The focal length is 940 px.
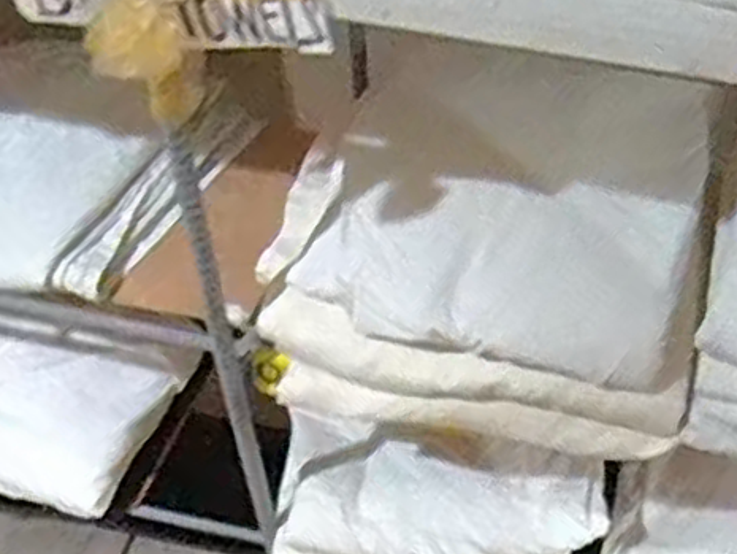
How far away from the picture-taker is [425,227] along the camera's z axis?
0.739 metres

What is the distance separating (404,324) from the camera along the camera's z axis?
722mm

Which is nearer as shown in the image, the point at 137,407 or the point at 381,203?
the point at 381,203

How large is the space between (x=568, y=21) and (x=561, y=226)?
0.763 feet

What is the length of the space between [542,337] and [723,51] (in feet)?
0.921

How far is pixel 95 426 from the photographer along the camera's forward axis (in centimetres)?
113.8

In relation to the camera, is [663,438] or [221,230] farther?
[221,230]

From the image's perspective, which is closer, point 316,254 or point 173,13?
point 173,13

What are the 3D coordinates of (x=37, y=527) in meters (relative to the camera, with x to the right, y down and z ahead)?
(-0.496, 0.380, 1.540)

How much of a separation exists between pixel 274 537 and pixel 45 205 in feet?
1.350

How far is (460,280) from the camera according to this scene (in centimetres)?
71.8

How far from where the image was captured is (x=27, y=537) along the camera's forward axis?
1.551 metres

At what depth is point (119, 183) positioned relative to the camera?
0.931 m

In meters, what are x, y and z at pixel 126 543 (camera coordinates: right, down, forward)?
(-0.356, 0.399, 1.497)

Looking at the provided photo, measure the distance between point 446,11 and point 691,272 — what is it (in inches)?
13.04

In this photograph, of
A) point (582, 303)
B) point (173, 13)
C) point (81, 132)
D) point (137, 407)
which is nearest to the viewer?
point (173, 13)

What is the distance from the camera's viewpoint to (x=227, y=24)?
572mm

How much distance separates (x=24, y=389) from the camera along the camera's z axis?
3.778ft

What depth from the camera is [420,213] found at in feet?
2.443

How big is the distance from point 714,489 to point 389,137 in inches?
20.60

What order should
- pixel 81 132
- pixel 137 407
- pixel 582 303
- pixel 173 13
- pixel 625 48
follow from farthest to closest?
pixel 137 407 > pixel 81 132 > pixel 582 303 > pixel 173 13 > pixel 625 48

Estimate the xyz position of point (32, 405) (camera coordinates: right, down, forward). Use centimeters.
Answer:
(-37.5, 14.4, 114.2)

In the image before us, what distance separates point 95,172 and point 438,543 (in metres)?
0.493
